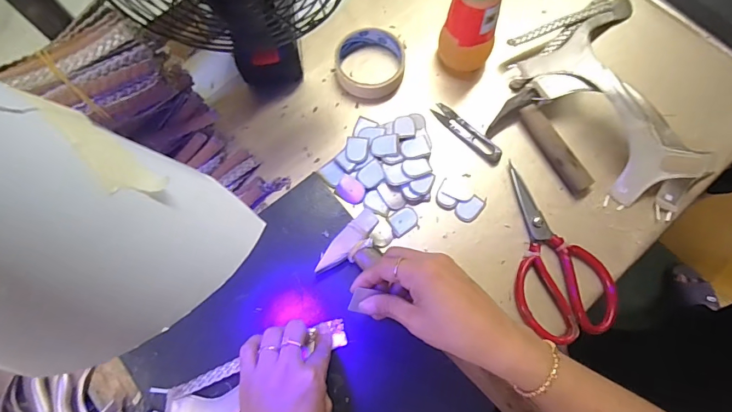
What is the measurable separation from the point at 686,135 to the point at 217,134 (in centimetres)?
55.3

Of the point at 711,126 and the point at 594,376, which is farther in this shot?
the point at 711,126

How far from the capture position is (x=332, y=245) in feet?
1.407

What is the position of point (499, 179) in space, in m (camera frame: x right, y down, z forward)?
(0.153, -0.030, 0.483)

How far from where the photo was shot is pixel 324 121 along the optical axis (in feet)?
1.676

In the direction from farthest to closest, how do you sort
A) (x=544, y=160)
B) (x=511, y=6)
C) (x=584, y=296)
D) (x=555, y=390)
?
(x=511, y=6)
(x=544, y=160)
(x=584, y=296)
(x=555, y=390)

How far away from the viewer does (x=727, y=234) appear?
1.233m

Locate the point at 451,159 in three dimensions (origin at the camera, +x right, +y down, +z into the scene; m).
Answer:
(0.100, -0.054, 0.492)

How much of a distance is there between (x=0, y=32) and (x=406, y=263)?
0.555 metres

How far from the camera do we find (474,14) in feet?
1.470

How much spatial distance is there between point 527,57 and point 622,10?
140mm

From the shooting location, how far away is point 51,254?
0.131 metres

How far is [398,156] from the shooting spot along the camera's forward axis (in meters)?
0.481

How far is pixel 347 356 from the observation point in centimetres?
41.0

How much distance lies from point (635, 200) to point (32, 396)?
25.31 inches

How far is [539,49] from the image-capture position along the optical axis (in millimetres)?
526

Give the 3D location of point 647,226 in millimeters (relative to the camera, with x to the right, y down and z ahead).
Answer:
(309, 23, 463)

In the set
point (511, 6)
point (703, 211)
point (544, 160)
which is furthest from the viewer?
point (703, 211)

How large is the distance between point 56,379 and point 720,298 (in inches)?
55.43

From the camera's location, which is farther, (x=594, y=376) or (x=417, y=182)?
(x=417, y=182)

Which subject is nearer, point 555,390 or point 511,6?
point 555,390

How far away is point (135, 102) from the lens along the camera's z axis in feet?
1.327

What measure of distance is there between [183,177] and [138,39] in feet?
0.900
